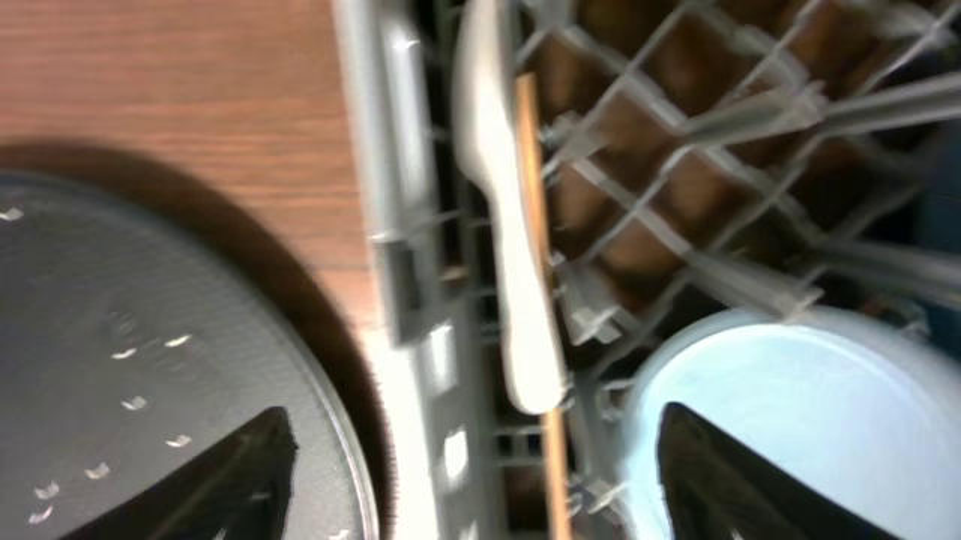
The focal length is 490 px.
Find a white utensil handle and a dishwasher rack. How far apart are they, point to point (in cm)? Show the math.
White utensil handle: pixel (529, 339), depth: about 20.3 cm
Dishwasher rack: pixel (789, 117), depth: about 12.5 cm
Difference in the image plane: about 9.1 cm
Depth difference = 20.3 - 12.5 = 7.8 cm
Straight-line distance = sqrt(difference in the image plane^2 + depth difference^2) = sqrt(9.1^2 + 7.8^2) = 12.0 cm
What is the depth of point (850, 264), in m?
0.179
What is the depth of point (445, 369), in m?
0.159
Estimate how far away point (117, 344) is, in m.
0.257
